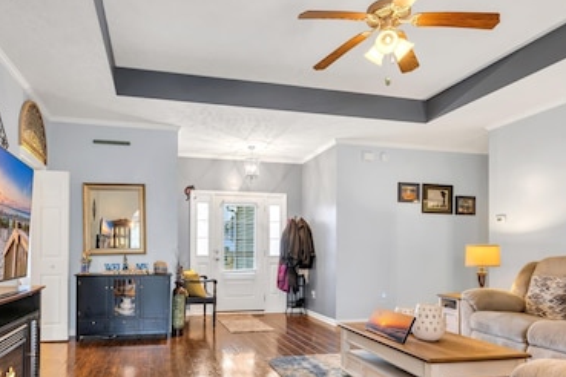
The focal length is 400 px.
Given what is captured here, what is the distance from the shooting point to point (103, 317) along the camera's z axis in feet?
14.3

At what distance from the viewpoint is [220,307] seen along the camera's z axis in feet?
21.7

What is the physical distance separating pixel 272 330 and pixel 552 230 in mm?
3388

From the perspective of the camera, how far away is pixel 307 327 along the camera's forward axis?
5.50 m

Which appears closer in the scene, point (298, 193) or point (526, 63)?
point (526, 63)

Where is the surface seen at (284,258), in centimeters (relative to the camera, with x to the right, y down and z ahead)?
(0, 118, 656)

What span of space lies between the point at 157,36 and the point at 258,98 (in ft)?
4.40

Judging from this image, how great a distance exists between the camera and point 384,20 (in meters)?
2.77

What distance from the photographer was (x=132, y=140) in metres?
5.07

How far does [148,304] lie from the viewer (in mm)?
4533

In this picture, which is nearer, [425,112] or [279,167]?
[425,112]

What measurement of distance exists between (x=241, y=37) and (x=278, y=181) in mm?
3693

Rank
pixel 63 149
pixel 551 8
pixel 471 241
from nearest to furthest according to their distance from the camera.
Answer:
pixel 551 8, pixel 63 149, pixel 471 241

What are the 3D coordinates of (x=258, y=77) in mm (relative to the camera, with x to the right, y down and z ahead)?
(-294, -1153, 4542)

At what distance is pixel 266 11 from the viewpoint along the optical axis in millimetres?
3333

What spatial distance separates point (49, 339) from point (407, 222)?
5.08 metres

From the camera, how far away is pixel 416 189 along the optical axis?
6.38 meters

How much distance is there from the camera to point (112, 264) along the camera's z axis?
15.7ft

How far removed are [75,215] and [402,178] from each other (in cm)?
461

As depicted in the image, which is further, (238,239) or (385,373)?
(238,239)

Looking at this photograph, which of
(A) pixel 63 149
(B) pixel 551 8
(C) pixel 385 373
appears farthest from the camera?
(A) pixel 63 149

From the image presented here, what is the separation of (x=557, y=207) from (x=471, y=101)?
1.45 m

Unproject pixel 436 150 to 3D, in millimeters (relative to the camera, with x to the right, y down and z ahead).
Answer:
(2295, -510, 6604)
